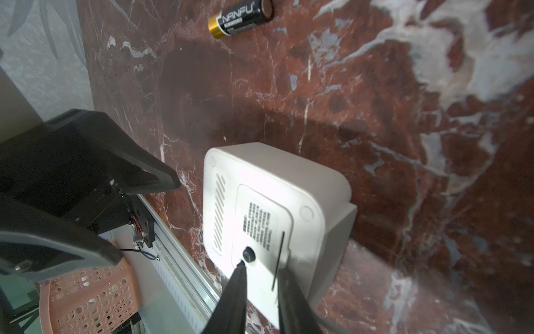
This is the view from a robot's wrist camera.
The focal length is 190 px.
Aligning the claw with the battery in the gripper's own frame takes 0.3 inches to the left and 4.5 inches up.
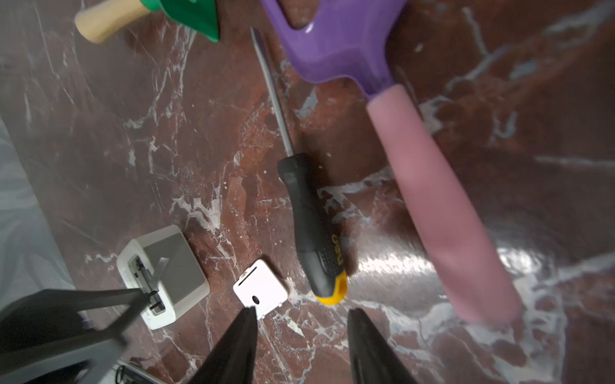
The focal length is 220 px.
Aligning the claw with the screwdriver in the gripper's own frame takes 0.3 inches to the right and 0.4 inches up.
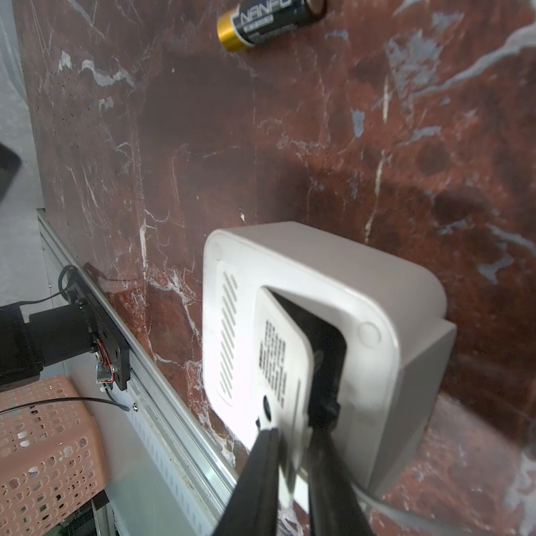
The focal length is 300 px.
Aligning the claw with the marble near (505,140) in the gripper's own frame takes 2.3 inches to the right and 3.2 inches up.
